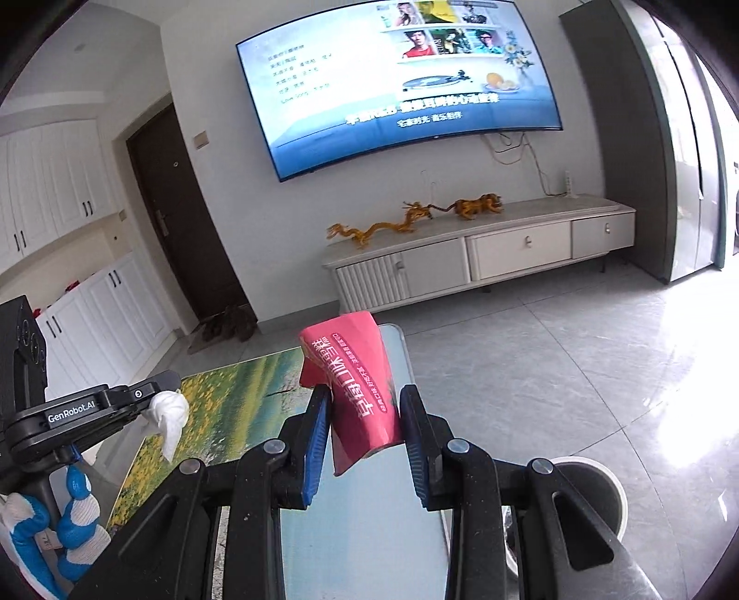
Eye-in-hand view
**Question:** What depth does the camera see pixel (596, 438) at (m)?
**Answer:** About 0.58m

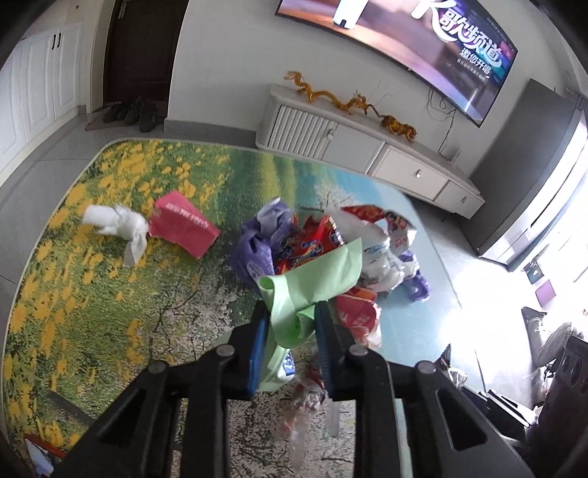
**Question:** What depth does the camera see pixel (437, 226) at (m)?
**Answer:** About 1.48m

